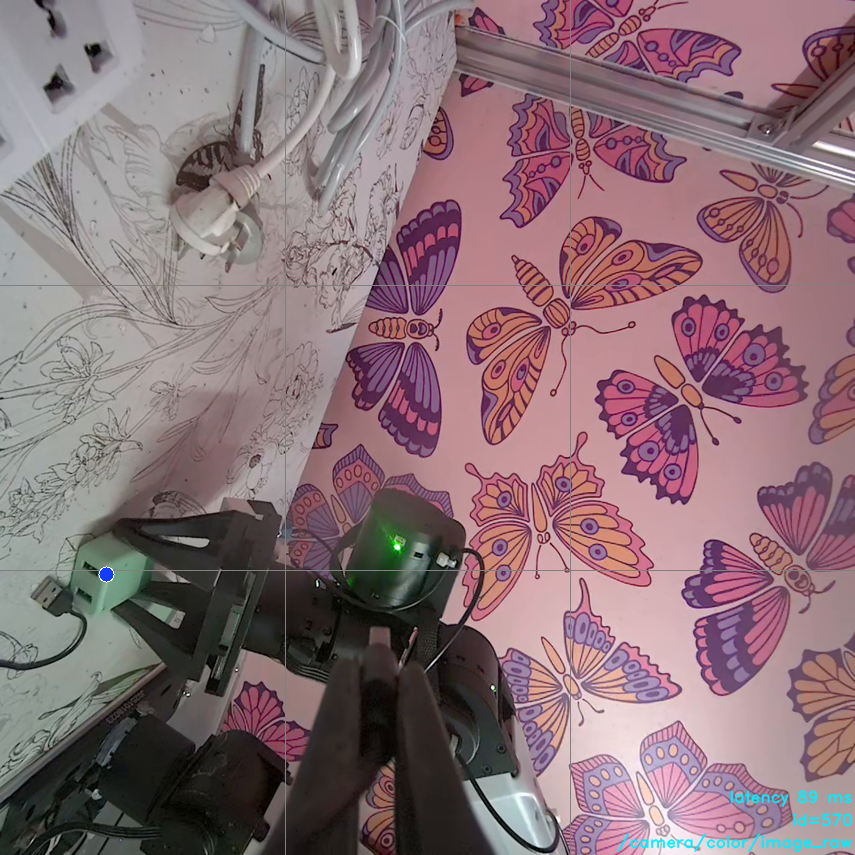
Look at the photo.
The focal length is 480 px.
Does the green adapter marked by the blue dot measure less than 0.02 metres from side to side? Nope
